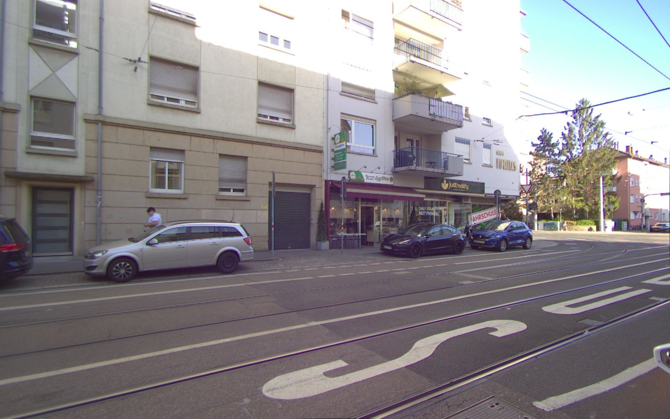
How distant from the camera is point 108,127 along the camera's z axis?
11.9m

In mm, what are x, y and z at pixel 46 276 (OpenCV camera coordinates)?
(-7505, 1590, 8872)

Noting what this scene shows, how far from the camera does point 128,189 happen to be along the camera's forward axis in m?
12.2

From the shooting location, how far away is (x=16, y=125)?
34.8 feet

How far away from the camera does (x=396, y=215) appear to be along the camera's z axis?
20.8 m

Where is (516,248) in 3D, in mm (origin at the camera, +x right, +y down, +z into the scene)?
(9076, 1801, 17460)

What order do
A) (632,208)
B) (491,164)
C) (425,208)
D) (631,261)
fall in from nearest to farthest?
(631,261) → (491,164) → (425,208) → (632,208)

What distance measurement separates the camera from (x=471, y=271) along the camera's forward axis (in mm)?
9439

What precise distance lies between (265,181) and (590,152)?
59065mm

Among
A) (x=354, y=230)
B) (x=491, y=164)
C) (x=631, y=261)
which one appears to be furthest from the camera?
(x=491, y=164)

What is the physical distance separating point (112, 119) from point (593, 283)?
49.2 ft

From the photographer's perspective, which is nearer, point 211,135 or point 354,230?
point 211,135

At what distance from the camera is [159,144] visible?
504 inches

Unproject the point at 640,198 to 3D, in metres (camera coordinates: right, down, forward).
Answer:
(55.43, -2.42, 62.86)

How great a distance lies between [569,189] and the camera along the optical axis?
5689cm

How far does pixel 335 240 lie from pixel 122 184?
952 cm

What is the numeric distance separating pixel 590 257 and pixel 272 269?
39.3ft

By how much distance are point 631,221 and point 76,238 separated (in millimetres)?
76313

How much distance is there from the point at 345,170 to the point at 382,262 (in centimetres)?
657

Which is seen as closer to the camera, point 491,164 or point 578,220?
point 491,164

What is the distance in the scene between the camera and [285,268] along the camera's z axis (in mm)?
10870

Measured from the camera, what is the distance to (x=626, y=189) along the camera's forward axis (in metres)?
58.3

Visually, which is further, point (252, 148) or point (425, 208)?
point (425, 208)
